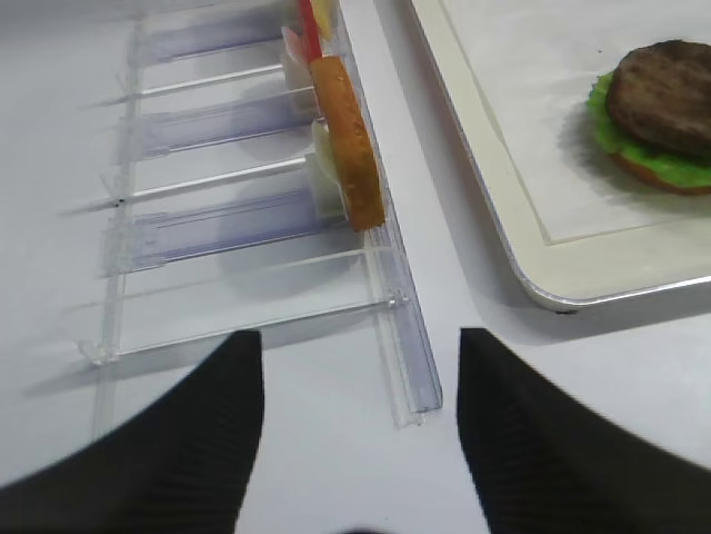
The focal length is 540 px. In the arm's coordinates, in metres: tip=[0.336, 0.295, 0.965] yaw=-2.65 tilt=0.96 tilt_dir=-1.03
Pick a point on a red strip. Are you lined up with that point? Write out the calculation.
Red strip: pixel (312, 43)
Spot straight below the gripper: (383, 504)
Gap right in the picture ≈ -0.037 m
Gap up in the picture ≈ 0.282 m
Picture right, in the arm's axes = (cos(yaw), sin(yaw)) = (cos(-2.65), sin(-2.65)) = (-0.882, -0.472)
Picture up, in the arm's axes = (-sin(yaw), cos(yaw)) = (0.472, -0.882)
Move = gap right · picture right + gap up · picture up = -0.037 · (-0.882, -0.472) + 0.282 · (0.472, -0.882) = (0.166, -0.231) m
Target = tip + move = (0.336, 0.295) + (0.166, -0.231) = (0.502, 0.064) m
Distance to move = √(0.166² + (-0.231)²) = 0.284 m
Lined up (within 0.02 m)? 0.284 ≥ 0.02, so no
